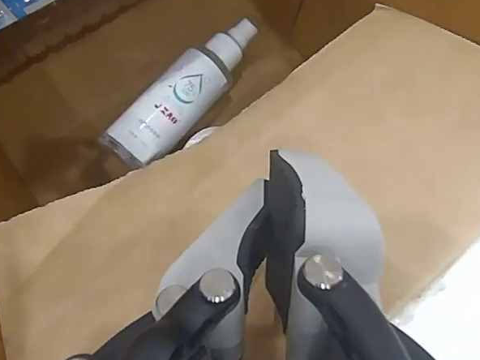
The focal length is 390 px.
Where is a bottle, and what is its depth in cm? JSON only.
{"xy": [179, 98], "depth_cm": 25.4}
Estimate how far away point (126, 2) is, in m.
0.28
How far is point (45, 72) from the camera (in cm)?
27.6
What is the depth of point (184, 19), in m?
0.30
